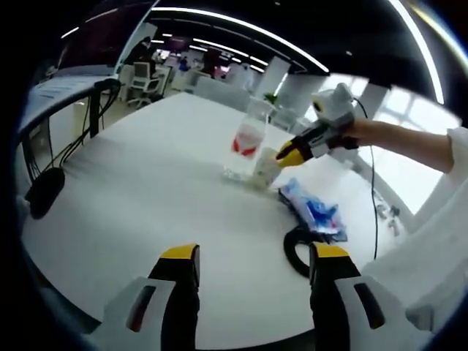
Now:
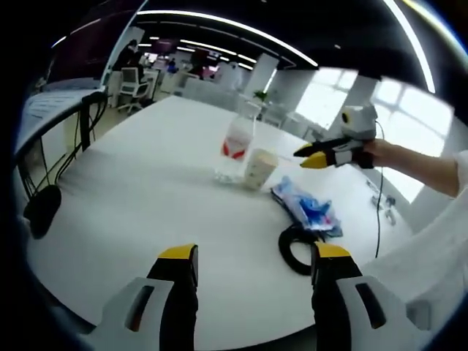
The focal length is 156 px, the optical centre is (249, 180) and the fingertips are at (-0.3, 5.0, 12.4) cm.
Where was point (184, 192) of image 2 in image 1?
[192, 186]
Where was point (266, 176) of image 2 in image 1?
[274, 176]
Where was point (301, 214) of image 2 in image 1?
[308, 216]
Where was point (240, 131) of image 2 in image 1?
[251, 129]
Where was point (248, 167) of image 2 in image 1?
[257, 165]
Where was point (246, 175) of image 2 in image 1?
[254, 173]
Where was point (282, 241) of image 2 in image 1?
[287, 242]
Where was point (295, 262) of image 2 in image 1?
[299, 264]
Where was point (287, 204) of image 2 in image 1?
[294, 205]
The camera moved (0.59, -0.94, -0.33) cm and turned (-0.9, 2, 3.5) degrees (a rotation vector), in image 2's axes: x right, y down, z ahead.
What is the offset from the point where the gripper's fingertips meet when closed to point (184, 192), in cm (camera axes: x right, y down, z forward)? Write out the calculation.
In image 1: (192, 186)
Lens distortion: small
Without the rotation = (192, 186) rotated by (0.9, -2, -3.5) degrees = (186, 187)
Disparity in y = 187 - 192 = -5 px, too small to triangulate
Depth by eye ≈ 27.1 cm
Right of the camera ≈ -12.0 cm
Down from the camera ≈ 2.3 cm
Offset = (right, down, depth) - fingertips = (-12.0, 2.3, 27.1) - (-0.3, 5.0, 12.4) = (-11.7, -2.7, 14.7) cm
Between the fingers? no
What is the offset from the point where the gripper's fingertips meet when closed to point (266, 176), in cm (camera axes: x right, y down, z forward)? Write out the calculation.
In image 1: (274, 176)
Lens distortion: small
Without the rotation = (274, 176) rotated by (0.9, -2, -3.5) degrees = (268, 172)
Disparity in y = 172 - 176 = -4 px, too small to triangulate
Depth by eye ≈ 34.8 cm
Right of the camera = (x - centre x) * depth / focal length = (266 - 249) * 34.8 / 156 = 3.8 cm
Down from the camera = (y - centre y) * depth / focal length = (176 - 180) * 34.8 / 156 = -0.9 cm
Offset = (right, down, depth) - fingertips = (3.8, -0.9, 34.8) - (-0.3, 5.0, 12.4) = (4.1, -5.9, 22.4) cm
Between the fingers? no
